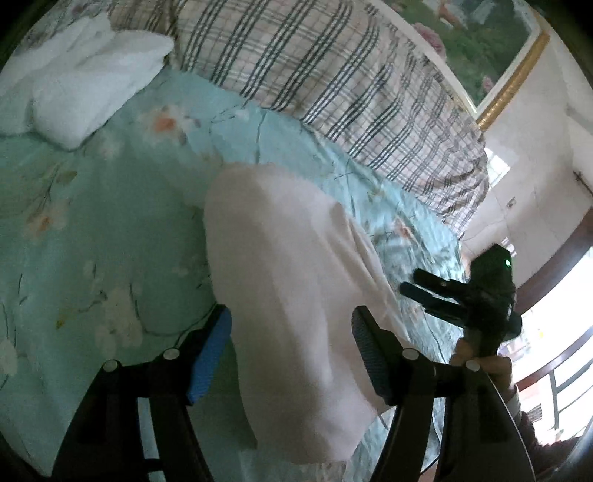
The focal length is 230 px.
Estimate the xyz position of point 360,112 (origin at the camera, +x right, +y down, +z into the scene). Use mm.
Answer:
(170, -335, 475)

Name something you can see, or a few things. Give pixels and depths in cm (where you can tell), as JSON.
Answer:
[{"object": "teal floral bedsheet", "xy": [93, 230]}, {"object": "folded white garment", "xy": [293, 297]}, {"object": "plaid quilt", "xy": [334, 82], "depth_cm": 41.2}]

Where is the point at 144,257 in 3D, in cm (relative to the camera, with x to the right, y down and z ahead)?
(-13.4, 0.8, 17.9)

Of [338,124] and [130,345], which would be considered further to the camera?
[338,124]

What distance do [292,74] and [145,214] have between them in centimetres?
42.6

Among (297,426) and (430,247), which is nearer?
(297,426)

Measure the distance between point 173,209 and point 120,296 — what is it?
11.4 cm

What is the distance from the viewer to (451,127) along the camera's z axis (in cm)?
54.1

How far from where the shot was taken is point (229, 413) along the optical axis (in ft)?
0.477

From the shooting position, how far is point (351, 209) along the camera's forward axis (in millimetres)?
473

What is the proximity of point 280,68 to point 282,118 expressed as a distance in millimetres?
121

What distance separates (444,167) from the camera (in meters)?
0.642

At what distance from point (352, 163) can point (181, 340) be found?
1.743 feet

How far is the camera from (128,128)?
23.6 centimetres

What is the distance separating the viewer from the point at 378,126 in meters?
0.504

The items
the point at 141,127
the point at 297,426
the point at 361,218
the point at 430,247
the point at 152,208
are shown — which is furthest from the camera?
the point at 430,247

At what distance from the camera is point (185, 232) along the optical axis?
0.221 metres

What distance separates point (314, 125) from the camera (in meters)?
0.491
